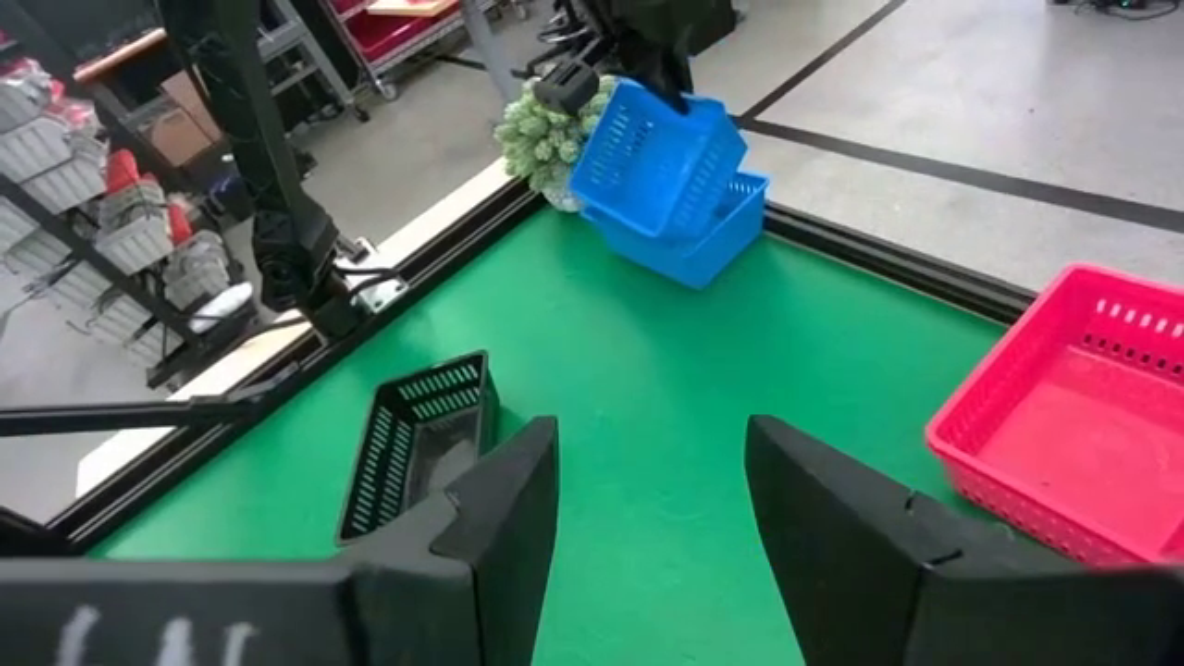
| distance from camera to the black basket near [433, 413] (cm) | 54.1 |
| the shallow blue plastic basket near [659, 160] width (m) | 0.128 |
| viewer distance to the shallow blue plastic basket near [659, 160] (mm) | 536 |
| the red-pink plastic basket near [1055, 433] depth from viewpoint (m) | 0.343 |
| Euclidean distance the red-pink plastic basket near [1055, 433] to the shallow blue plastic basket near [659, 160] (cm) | 35.5 |
